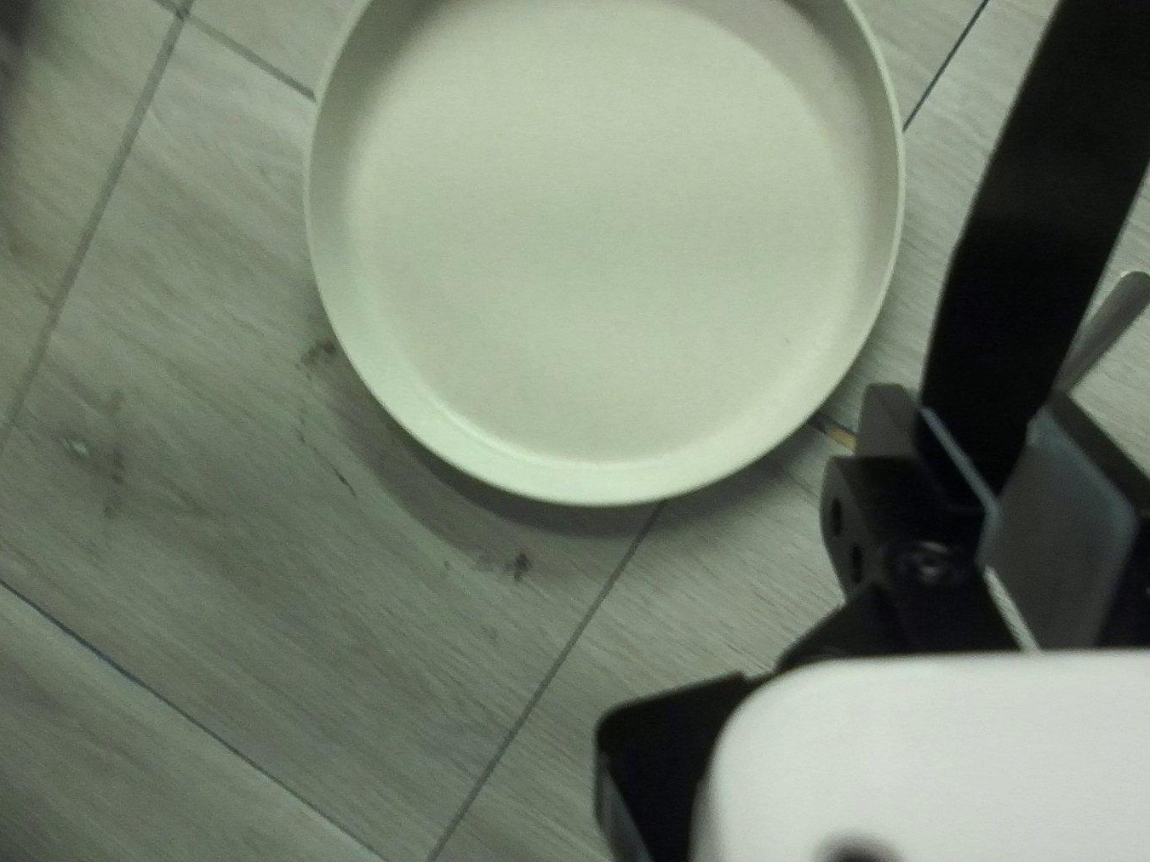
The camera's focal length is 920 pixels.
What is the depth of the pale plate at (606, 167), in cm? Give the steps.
Real size ≈ 25.2 cm
Opposite edges: (311, 252), (895, 252)
Size in pixels = 895 − 311 = 584 px
Depth = focal length × real size / size in pixels = 920 × 25.2 / 584 = 39.7 cm
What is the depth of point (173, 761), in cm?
50.6
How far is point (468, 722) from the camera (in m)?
0.461
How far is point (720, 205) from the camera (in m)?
0.389
